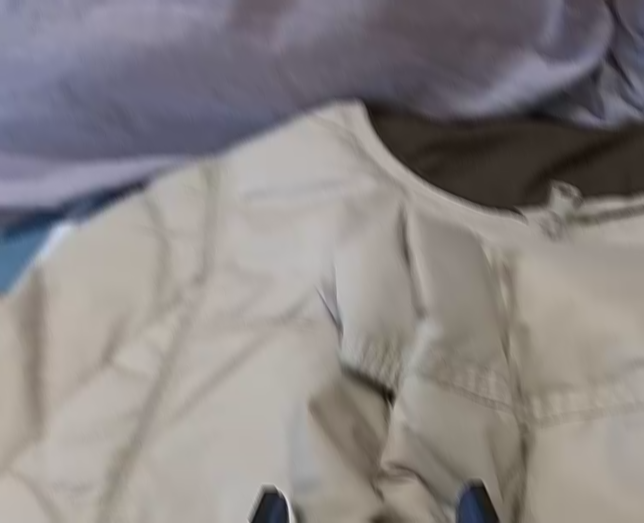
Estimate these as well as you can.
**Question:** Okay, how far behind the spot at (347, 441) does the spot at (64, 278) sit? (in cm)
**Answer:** 15.6 centimetres.

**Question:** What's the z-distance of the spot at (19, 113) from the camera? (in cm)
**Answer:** 36.2 centimetres.

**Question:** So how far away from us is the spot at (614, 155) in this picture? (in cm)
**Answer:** 22.0 centimetres.

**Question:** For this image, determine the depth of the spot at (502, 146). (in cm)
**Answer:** 24.5 centimetres.

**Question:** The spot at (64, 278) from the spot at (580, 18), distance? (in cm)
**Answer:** 32.4 centimetres.

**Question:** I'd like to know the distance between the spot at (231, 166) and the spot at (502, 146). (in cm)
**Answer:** 14.9 centimetres.

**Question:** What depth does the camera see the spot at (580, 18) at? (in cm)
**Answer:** 24.7 centimetres.

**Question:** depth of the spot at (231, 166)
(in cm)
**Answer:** 29.7 centimetres.

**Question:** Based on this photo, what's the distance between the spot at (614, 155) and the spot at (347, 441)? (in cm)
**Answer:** 19.2 centimetres.

